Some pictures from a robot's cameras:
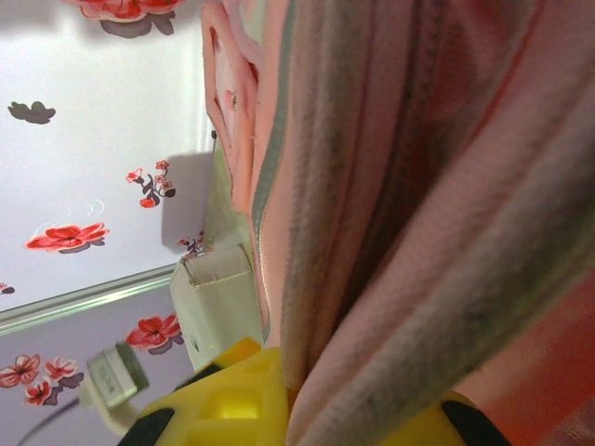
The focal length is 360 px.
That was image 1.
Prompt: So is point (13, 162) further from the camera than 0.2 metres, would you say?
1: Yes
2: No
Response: 1

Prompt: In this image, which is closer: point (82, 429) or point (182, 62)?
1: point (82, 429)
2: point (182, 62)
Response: 2

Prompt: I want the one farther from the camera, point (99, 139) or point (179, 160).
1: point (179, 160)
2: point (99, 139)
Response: 1

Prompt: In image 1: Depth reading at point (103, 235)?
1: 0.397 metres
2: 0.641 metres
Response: 2

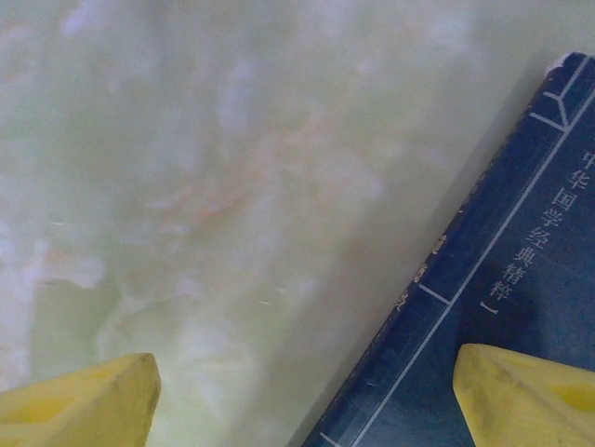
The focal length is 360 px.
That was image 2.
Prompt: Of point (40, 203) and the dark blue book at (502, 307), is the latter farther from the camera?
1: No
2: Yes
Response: 1

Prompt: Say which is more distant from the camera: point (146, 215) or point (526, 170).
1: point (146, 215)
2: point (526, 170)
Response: 1

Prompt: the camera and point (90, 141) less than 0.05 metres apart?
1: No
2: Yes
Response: 1

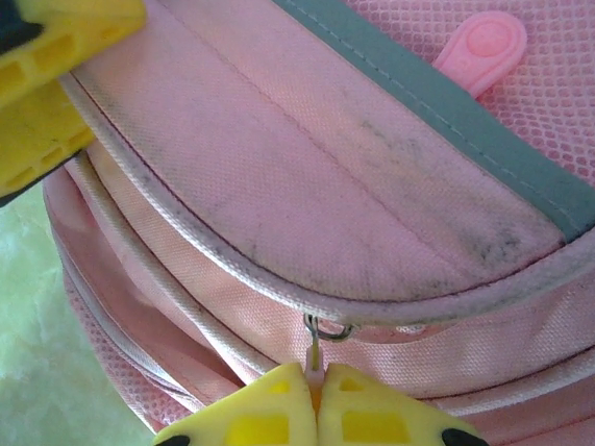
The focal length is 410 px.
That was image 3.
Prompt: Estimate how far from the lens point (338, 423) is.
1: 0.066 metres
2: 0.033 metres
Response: 1

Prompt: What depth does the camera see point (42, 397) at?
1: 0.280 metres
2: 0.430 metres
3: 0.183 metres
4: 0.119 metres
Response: 1

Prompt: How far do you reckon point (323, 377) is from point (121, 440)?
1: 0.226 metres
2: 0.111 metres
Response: 1

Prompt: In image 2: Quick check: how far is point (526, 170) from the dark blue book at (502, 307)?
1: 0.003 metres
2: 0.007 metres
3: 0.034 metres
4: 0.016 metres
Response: 3

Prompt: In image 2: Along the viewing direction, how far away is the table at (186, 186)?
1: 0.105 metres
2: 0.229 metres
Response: 1

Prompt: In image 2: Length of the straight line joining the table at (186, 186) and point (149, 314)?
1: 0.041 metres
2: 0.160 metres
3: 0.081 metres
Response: 1

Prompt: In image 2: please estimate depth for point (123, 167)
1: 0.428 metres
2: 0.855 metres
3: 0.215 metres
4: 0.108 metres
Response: 4

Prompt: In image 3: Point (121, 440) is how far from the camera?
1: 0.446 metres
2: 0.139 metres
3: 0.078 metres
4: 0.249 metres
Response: 4

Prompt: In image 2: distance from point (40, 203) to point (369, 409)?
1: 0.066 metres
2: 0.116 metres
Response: 2

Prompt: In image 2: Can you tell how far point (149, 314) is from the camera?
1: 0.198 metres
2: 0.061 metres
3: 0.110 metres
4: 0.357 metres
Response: 3

